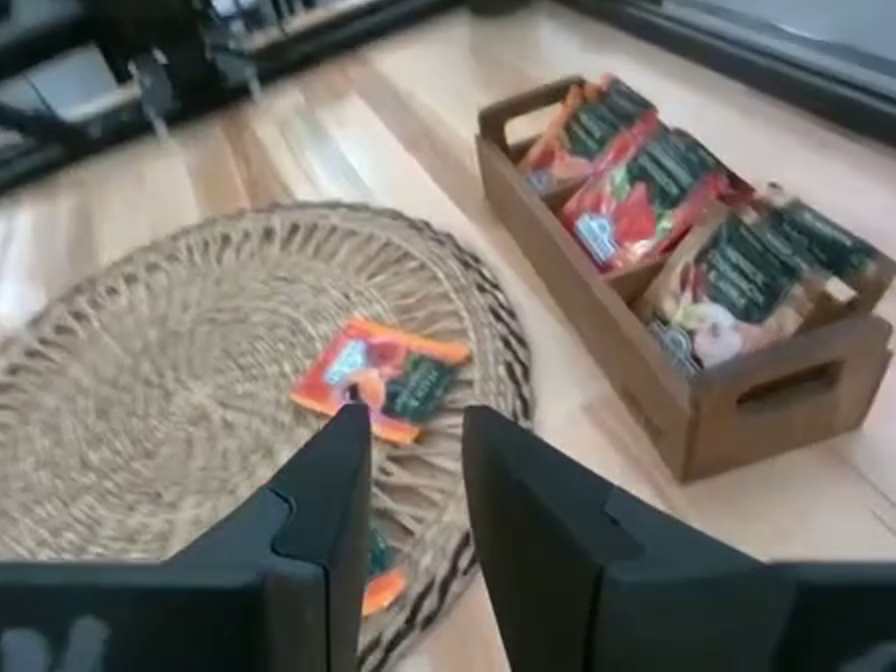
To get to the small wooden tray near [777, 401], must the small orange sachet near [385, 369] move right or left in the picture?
Right.
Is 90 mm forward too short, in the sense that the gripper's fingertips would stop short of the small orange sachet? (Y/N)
Y.
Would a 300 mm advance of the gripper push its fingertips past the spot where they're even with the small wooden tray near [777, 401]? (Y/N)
Y.
